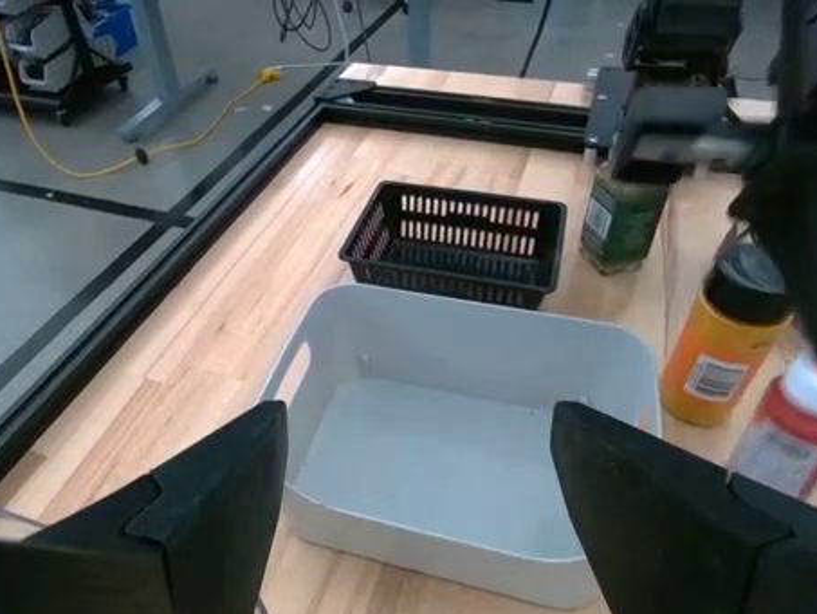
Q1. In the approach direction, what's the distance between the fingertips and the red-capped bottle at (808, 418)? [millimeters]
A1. 110 mm.

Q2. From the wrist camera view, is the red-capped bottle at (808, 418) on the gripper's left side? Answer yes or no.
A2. No.

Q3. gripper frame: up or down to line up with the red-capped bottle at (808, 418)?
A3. Down.

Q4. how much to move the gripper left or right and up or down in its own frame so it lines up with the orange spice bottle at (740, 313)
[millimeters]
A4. 187 mm to the right, 42 mm down.

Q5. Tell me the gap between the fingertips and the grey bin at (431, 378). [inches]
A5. 11.2 in.

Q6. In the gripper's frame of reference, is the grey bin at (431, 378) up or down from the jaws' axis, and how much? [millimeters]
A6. 109 mm down.

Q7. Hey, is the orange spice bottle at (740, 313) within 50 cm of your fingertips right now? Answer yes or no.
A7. Yes.

